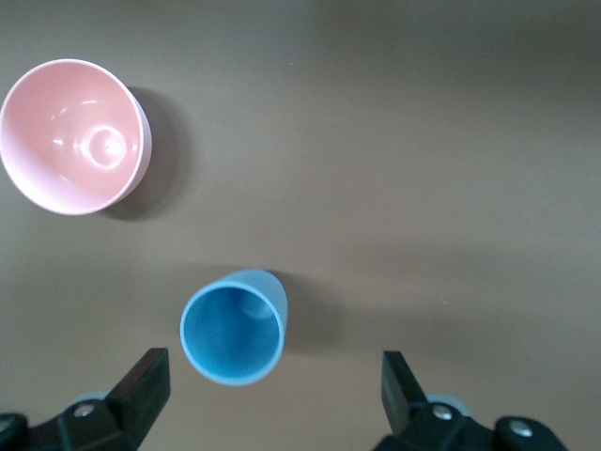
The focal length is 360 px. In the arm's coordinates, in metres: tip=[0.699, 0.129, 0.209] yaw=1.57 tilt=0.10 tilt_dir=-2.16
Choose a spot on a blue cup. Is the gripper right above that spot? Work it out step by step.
Blue cup: at (232, 326)
Where the gripper would land: (307, 273)
Offset right in the picture ~ -0.071 m
Offset up in the picture ~ -0.047 m
Picture right, in the arm's axes = (cos(yaw), sin(yaw)) = (cos(1.57), sin(1.57)) = (0.001, 1.000)
Picture up, in the arm's axes = (-sin(yaw), cos(yaw)) = (-1.000, 0.001)
Move = offset right * picture right + offset up * picture up = -0.071 * (0.001, 1.000) + (-0.047) * (-1.000, 0.001) = (0.047, -0.071) m
New position = tip + move = (0.699, 0.129) + (0.047, -0.071) = (0.746, 0.058) m
Length of the move = sqrt(0.047**2 + (-0.071)**2) = 0.085 m
Lined up (within 0.02 m)? 0.085 >= 0.02, so no
